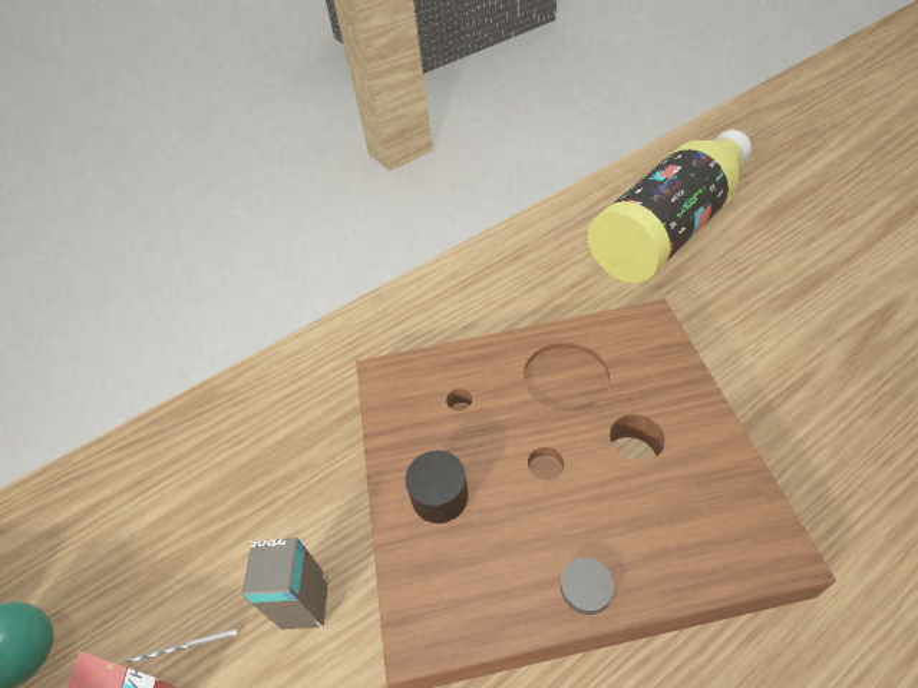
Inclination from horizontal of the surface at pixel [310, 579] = 90°
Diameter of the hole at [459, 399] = 0.6 inches
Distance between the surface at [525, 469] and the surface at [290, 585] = 5.1 inches
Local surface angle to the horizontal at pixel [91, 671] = 26°
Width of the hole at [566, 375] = 2.0 inches
